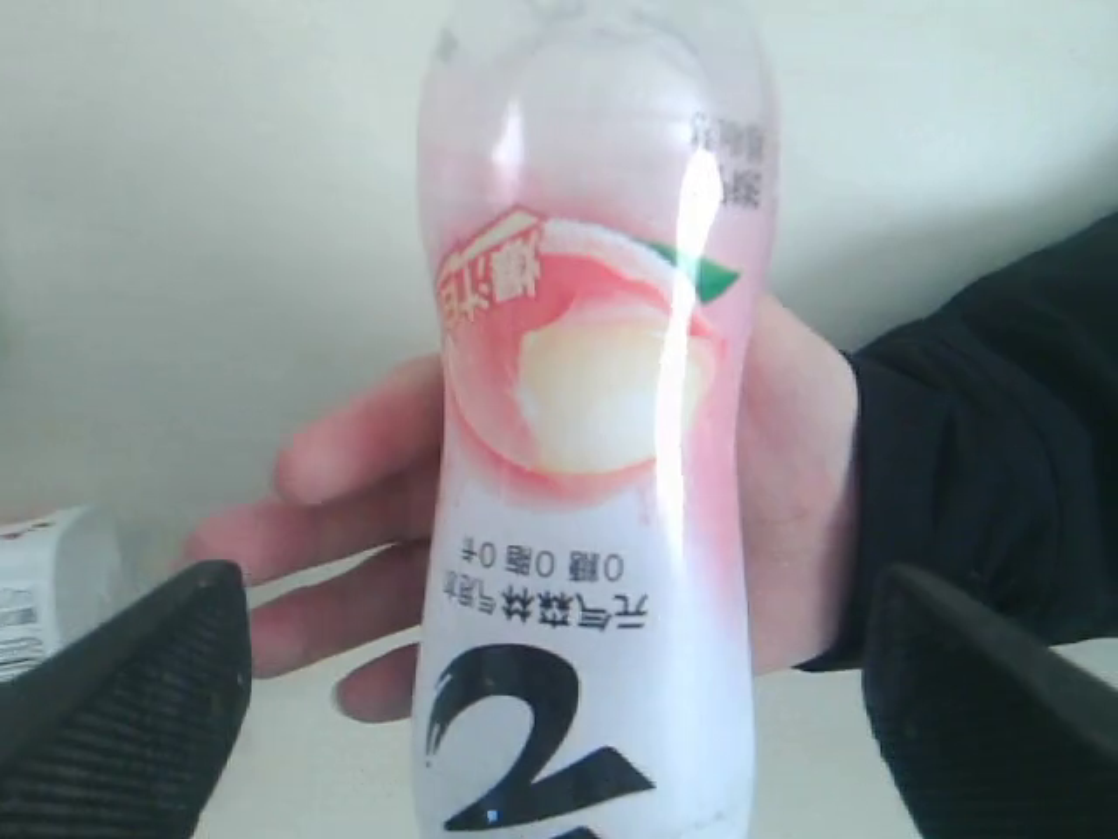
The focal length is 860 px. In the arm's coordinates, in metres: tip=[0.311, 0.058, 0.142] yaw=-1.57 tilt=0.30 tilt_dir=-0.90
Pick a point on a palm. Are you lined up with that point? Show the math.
Palm: at (351, 474)
Where the gripper would land: (567, 629)
Error right in the image ≈ -0.027 m
Error up in the image ≈ 0.009 m
Image right, in the arm's axes = (cos(yaw), sin(yaw)) = (cos(-1.57), sin(-1.57)) = (0.001, -1.000)
Image up, in the arm's axes = (-sin(yaw), cos(yaw)) = (1.000, 0.001)
Move = error right × image right + error up × image up = -0.027 × (0.001, -1.000) + 0.009 × (1.000, 0.001) = (0.009, 0.027) m
New position = tip + move = (0.311, 0.058) + (0.009, 0.027) = (0.320, 0.085) m
Length of the move = √(0.009² + 0.027²) = 0.028 m
Lined up (within 0.02 m)? 0.028 ≥ 0.02, so no
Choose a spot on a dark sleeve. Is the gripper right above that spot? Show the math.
Dark sleeve: at (996, 455)
Where the gripper would land: (567, 629)
Error right in the image ≈ 0.111 m
Error up in the image ≈ 0.008 m
Image right, in the arm's axes = (cos(yaw), sin(yaw)) = (cos(-1.57), sin(-1.57)) = (0.001, -1.000)
Image up, in the arm's axes = (-sin(yaw), cos(yaw)) = (1.000, 0.001)
Move = error right × image right + error up × image up = 0.111 × (0.001, -1.000) + 0.008 × (1.000, 0.001) = (0.008, -0.111) m
New position = tip + move = (0.311, 0.058) + (0.008, -0.111) = (0.319, -0.053) m
Length of the move = √(0.008² + (-0.111)²) = 0.111 m
Lined up (within 0.02 m)? 0.111 ≥ 0.02, so no
